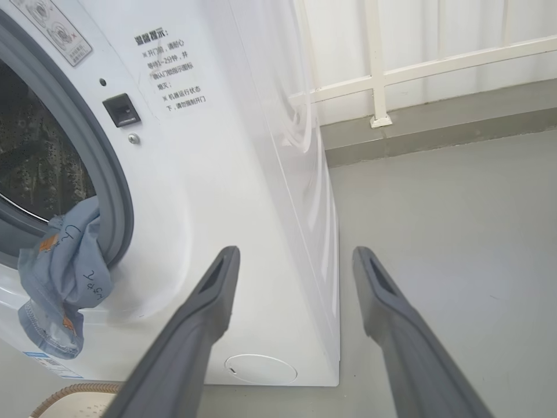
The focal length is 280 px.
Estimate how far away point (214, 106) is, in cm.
17.4
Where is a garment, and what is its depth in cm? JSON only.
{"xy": [64, 271], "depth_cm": 28.6}
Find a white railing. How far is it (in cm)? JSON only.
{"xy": [383, 77], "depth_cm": 82.1}
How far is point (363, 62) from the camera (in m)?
0.814
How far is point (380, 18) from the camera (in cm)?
75.1
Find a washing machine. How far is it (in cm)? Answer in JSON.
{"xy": [156, 86], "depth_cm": 17.1}
